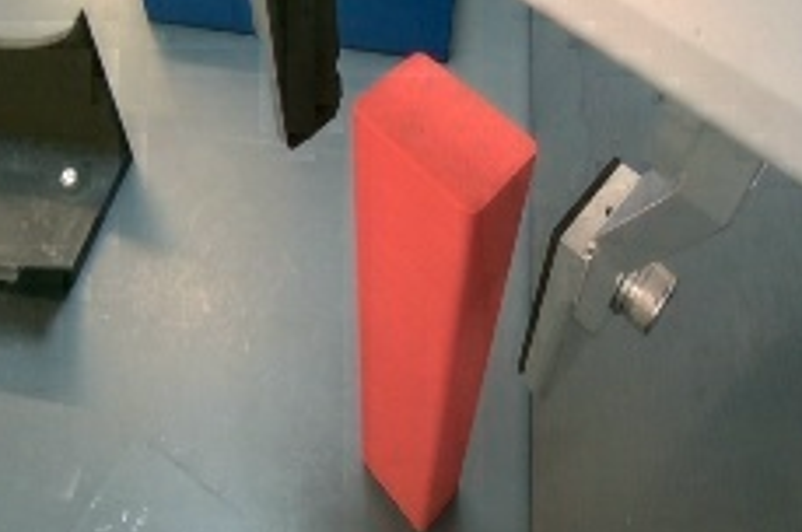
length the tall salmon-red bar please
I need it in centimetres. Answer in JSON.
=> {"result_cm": 14.8}
